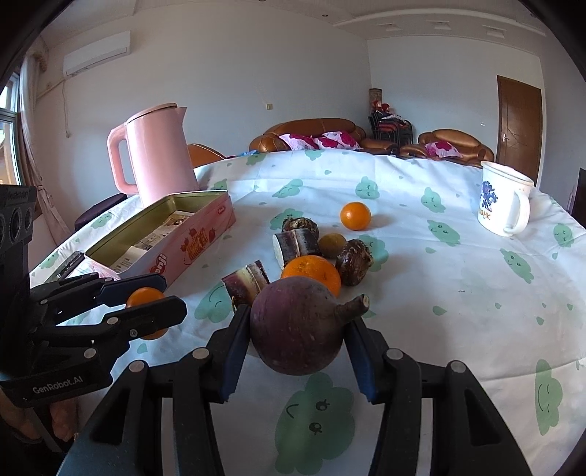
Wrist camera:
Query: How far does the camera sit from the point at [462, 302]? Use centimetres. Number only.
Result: 16
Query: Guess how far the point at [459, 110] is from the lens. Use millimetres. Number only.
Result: 2486
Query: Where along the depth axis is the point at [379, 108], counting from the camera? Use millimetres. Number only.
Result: 3374
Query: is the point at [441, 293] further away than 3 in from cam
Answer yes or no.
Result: Yes
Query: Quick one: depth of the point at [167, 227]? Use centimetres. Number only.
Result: 34
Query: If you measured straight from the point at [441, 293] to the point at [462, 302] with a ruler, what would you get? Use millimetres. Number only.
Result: 22
